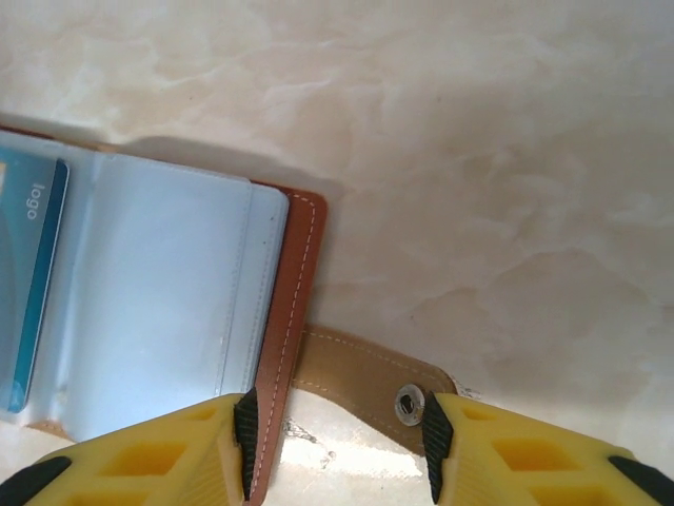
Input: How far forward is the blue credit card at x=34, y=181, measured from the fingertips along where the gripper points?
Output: 6.3 cm
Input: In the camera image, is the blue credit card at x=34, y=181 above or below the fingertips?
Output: above
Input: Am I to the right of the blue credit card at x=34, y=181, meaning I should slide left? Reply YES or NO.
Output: YES
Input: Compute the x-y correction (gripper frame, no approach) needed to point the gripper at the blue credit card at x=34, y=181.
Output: 9.9 cm left and 3.6 cm up
